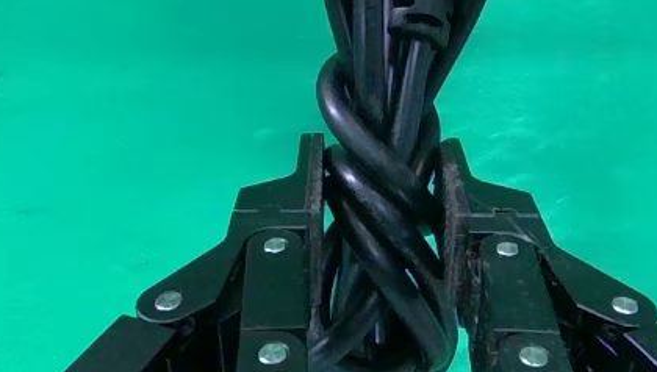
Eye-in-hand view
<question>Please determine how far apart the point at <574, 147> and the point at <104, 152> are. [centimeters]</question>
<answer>They're about 18.6 centimeters apart.</answer>
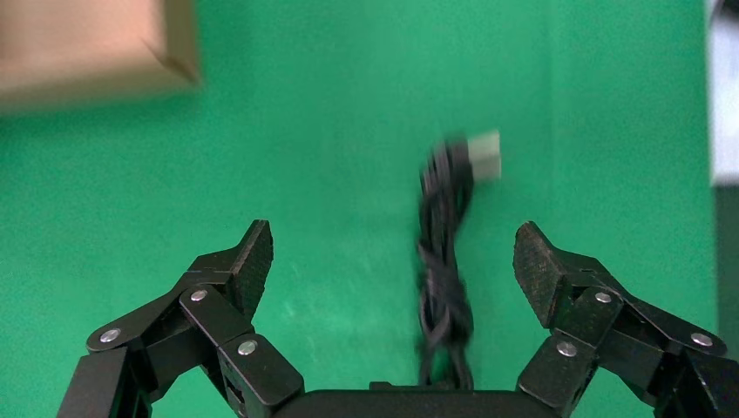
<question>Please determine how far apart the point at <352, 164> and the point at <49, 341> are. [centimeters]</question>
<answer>They're about 28.9 centimeters apart.</answer>
